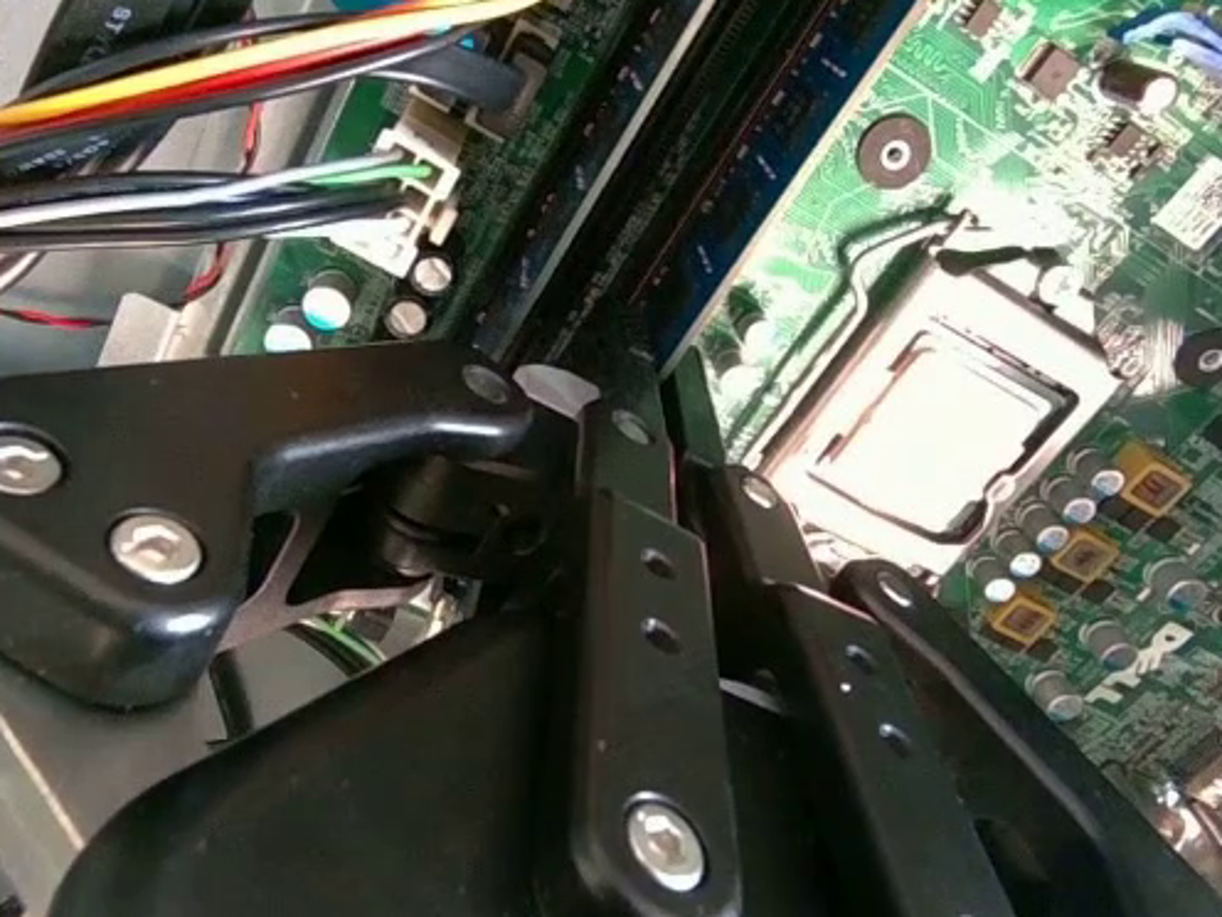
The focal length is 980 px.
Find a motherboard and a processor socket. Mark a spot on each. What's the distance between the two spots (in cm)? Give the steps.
Motherboard: at (974, 178), depth ≈ 15.9 cm
Processor socket: at (937, 417), depth ≈ 17.5 cm
Difference across the image ≈ 3.9 cm
Depth difference = 17.5 - 15.9 = 1.6 cm
Distance = √(difference across the image² + depth difference²) = √(3.9² + 1.6²) = 4.2 cm
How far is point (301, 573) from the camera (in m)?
0.11
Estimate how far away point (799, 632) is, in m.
0.10
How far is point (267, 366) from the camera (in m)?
0.10
